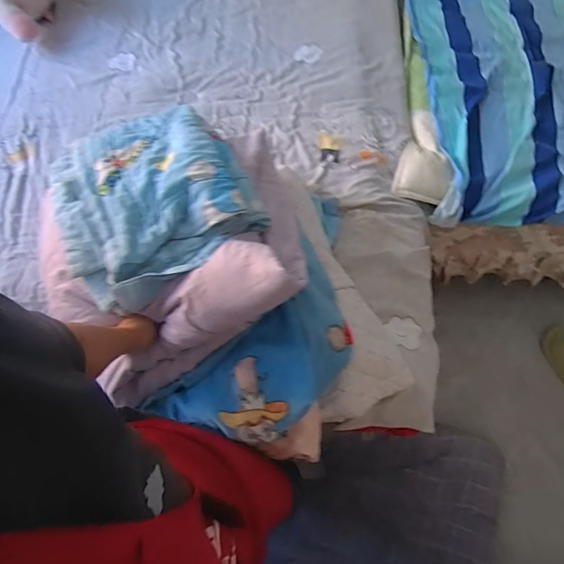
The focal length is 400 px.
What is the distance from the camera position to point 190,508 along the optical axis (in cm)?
31.7

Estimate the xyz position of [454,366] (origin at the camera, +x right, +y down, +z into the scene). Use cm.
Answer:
(58.8, 28.9, 137.9)

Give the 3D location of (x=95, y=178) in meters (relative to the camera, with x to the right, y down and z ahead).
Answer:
(-0.351, -0.195, 0.761)

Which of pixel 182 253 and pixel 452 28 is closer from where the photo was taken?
pixel 182 253

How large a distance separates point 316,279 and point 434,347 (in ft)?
1.135

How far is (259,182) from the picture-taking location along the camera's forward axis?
81.7 centimetres

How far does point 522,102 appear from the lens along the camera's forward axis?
3.893ft

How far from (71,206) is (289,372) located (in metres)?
0.506

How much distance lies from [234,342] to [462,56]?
1149mm

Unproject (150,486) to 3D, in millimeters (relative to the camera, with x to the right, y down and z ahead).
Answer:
(-94, 146, 288)

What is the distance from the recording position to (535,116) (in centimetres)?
116.7

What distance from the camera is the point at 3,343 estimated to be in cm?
24.0

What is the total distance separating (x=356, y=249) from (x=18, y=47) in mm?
1393

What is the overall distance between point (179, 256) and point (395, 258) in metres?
0.522

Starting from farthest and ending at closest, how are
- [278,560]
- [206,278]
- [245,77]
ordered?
1. [245,77]
2. [278,560]
3. [206,278]

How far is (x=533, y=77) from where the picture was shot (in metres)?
1.219

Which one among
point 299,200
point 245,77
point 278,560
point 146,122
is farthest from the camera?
point 245,77

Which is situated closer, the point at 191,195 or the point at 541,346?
the point at 191,195

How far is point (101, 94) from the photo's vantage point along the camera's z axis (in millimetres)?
1251

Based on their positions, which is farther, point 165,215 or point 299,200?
point 299,200

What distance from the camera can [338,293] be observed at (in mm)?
877

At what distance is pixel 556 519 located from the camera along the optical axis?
1.281 m

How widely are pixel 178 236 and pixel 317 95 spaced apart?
719 mm
